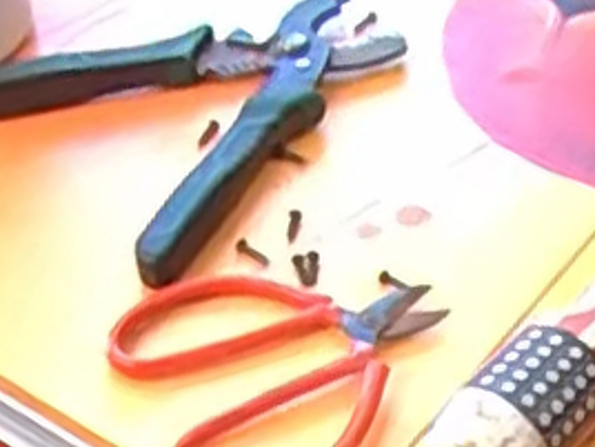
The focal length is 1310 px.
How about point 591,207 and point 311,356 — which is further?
point 591,207

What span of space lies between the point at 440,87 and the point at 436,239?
0.090 metres

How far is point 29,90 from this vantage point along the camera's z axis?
49.8cm

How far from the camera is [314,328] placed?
0.408 m

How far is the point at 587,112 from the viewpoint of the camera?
488 mm

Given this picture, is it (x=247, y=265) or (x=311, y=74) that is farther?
(x=311, y=74)

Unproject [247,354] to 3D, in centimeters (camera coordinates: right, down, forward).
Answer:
(-1.6, 4.1, 40.6)

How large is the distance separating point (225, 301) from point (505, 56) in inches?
6.64

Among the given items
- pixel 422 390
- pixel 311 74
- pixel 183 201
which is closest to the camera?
pixel 422 390

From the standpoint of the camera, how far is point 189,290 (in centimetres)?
42.0

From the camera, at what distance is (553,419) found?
1.125ft

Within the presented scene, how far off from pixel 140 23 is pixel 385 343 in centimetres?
20.5

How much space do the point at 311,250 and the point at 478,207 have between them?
60mm

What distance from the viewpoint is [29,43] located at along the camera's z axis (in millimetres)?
538

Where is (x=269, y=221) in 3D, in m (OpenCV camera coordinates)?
(-0.010, -0.001, 0.451)

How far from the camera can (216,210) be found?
1.469 feet

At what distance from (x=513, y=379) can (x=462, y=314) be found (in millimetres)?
65

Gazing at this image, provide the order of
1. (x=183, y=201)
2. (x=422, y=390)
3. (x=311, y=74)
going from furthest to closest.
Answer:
(x=311, y=74) → (x=183, y=201) → (x=422, y=390)

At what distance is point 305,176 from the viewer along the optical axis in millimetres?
470

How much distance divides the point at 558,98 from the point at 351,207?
0.098 m

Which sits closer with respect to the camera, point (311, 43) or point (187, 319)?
point (187, 319)

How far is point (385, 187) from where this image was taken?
0.462 meters

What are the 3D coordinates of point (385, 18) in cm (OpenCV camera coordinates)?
(3.6, -8.3, 53.7)
